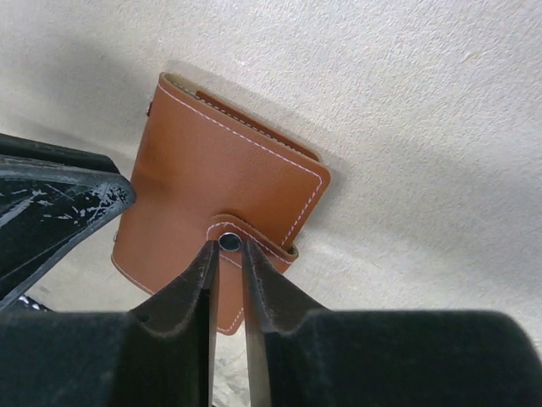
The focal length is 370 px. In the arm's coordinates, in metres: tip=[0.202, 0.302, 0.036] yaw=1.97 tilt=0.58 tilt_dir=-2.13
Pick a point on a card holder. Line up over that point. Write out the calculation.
Card holder: pixel (228, 178)
Spot straight below the gripper: (234, 241)
Gap right in the image: about -0.004 m
Gap up in the image: about 0.026 m
Image right, in the arm's axes = (cos(yaw), sin(yaw)) = (cos(1.97), sin(1.97)) = (-0.389, 0.921)
Image up, in the arm's axes = (-sin(yaw), cos(yaw)) = (-0.921, -0.389)
Move = gap right * image right + gap up * image up = -0.004 * (-0.389, 0.921) + 0.026 * (-0.921, -0.389) = (-0.022, -0.014) m
New position = tip + move = (0.202, 0.302) + (-0.022, -0.014) = (0.180, 0.288) m
Length of the move = sqrt((-0.022)^2 + (-0.014)^2) = 0.026 m
Lined up before the move (within 0.02 m)? 0.026 >= 0.02, so no
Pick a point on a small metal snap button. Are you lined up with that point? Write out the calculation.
Small metal snap button: pixel (230, 241)
Spot straight below the gripper: (234, 241)
Gap right in the image: about -0.001 m
Gap up in the image: about -0.001 m
Image right, in the arm's axes = (cos(yaw), sin(yaw)) = (cos(1.97), sin(1.97)) = (-0.389, 0.921)
Image up, in the arm's axes = (-sin(yaw), cos(yaw)) = (-0.921, -0.389)
Move = gap right * image right + gap up * image up = -0.001 * (-0.389, 0.921) + (-0.001) * (-0.921, -0.389) = (0.001, -0.001) m
New position = tip + move = (0.202, 0.302) + (0.001, -0.001) = (0.203, 0.301) m
Length of the move = sqrt(0.001^2 + (-0.001)^2) = 0.001 m
Lined up (within 0.02 m)? 0.001 < 0.02, so yes
